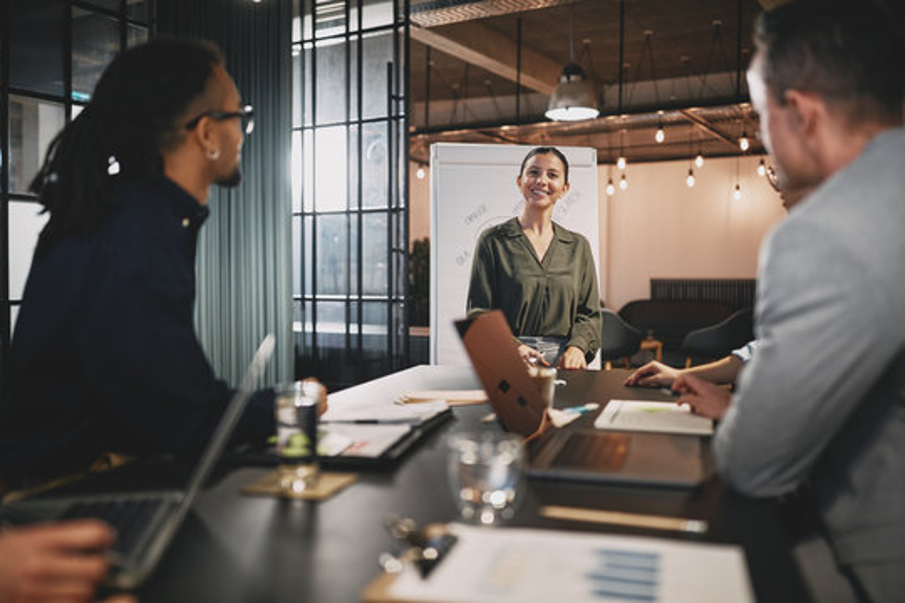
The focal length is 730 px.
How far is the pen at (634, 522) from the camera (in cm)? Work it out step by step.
Opposite edges: (539, 510), (708, 528)
Real size across the view: about 23.8 cm
Apparent size = sqrt((708 - 539)^2 + (528 - 510)^2) = 170 px
Depth = focal length * real size / apparent size = 730 * 23.8 / 170 = 102.2 cm
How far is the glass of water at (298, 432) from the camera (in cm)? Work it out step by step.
Opposite edges: (297, 381), (297, 496)
Real size across the view: about 18.7 cm
Apparent size = 496 - 381 = 115 px
Depth = focal length * real size / apparent size = 730 * 18.7 / 115 = 118.7 cm
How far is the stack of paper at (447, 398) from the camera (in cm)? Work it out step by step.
Opposite edges: (398, 399), (487, 397)
Real size across the view: about 24.4 cm
Apparent size = sqrt((487 - 398)^2 + (399 - 397)^2) = 89 px
Depth = focal length * real size / apparent size = 730 * 24.4 / 89 = 200.1 cm
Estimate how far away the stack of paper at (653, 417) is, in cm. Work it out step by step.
Opposite edges: (595, 419), (713, 426)
Real size across the view: about 27.4 cm
Apparent size = sqrt((713 - 595)^2 + (426 - 419)^2) = 118 px
Depth = focal length * real size / apparent size = 730 * 27.4 / 118 = 169.5 cm
